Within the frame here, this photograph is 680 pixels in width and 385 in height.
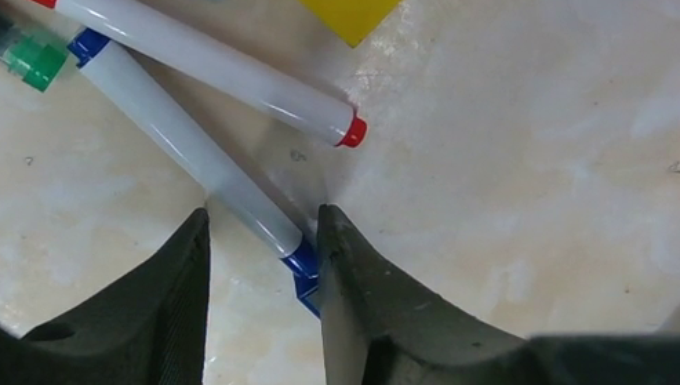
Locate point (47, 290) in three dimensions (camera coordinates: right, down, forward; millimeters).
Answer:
(-79, 26, 154)

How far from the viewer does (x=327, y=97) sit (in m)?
0.132

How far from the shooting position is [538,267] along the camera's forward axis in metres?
0.177

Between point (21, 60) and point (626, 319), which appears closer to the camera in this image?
point (21, 60)

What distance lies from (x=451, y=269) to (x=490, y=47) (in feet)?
0.211

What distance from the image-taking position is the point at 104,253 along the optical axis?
0.151 metres

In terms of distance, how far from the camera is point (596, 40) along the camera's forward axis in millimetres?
142

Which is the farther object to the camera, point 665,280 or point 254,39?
point 665,280

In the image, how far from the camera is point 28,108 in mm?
127

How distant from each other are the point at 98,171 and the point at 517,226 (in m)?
0.110

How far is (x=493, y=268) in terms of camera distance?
0.573 feet

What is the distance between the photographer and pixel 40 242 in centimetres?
14.6

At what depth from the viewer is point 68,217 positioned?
0.143 m

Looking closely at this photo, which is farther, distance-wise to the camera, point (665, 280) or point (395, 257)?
point (665, 280)

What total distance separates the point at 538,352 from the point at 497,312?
148 millimetres

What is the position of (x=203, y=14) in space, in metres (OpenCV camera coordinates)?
(-0.029, -0.038, 0.123)

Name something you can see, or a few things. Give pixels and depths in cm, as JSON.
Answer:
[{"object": "blue-ended pen", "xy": [186, 144], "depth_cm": 12.9}]

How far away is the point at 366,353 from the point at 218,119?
7.3cm
